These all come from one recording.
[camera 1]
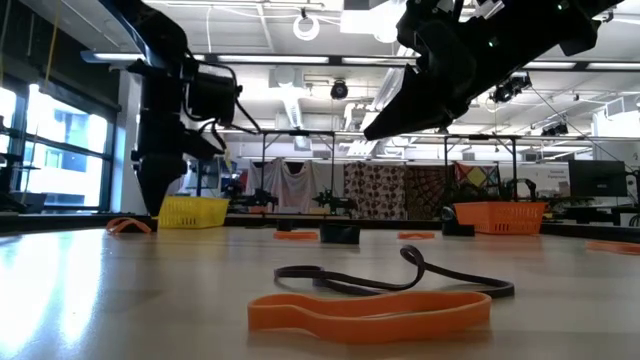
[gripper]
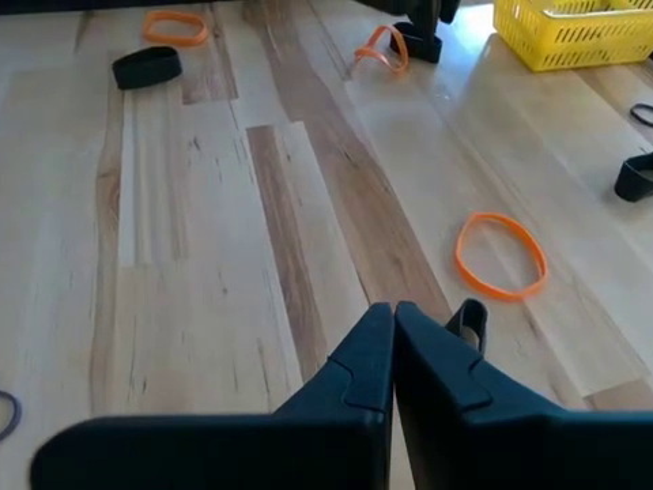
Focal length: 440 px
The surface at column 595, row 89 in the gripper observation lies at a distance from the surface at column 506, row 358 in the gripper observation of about 29.6 cm.
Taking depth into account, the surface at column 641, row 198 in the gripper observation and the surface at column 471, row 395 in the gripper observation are 31.2 cm apart.
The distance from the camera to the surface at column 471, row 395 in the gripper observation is 6.1 cm.
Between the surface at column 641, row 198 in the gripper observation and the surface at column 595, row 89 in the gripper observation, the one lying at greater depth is the surface at column 595, row 89 in the gripper observation.
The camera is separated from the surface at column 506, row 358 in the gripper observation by 22.4 cm.
